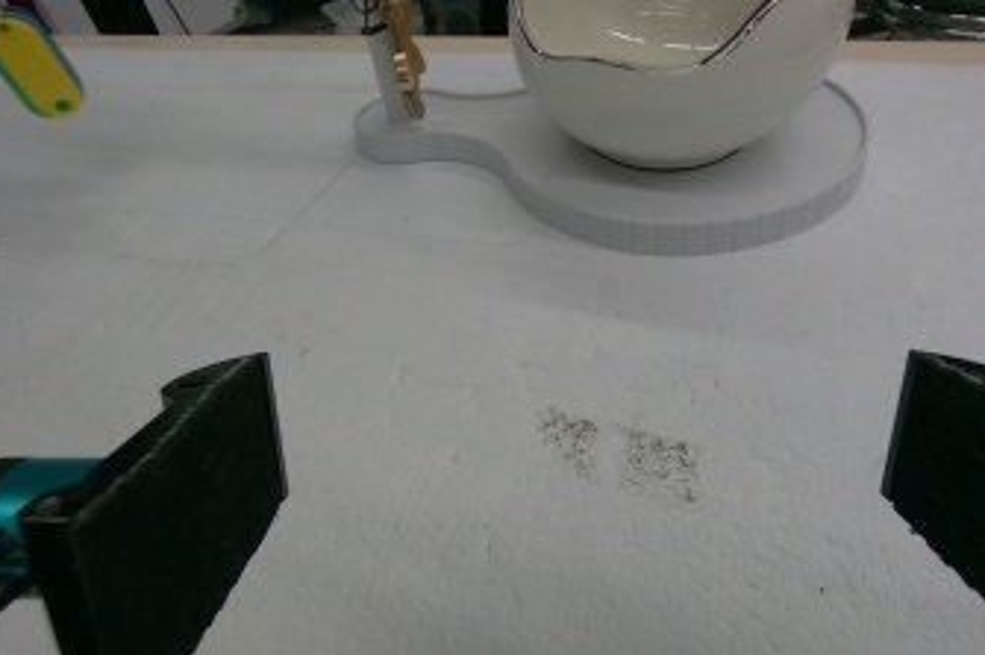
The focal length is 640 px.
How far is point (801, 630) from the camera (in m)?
0.153
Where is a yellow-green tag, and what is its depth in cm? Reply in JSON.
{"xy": [27, 63], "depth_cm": 31.0}
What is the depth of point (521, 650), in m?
0.157
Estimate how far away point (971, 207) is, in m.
0.257
